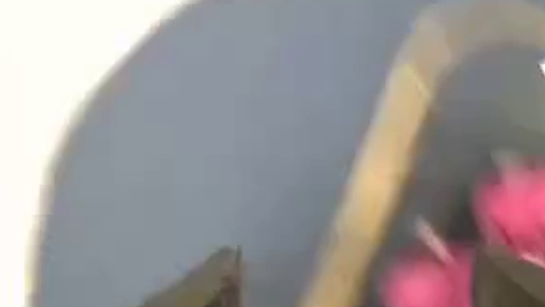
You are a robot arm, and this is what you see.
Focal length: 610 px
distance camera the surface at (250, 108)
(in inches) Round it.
Close to 12 in.
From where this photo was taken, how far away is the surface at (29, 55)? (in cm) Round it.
Estimated at 30 cm.
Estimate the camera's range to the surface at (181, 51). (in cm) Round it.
Approximately 29 cm.
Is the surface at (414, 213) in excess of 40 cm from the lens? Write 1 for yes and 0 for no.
0
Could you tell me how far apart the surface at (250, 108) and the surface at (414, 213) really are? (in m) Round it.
My estimate is 0.09 m.
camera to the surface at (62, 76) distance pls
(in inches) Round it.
Its depth is about 12 in.
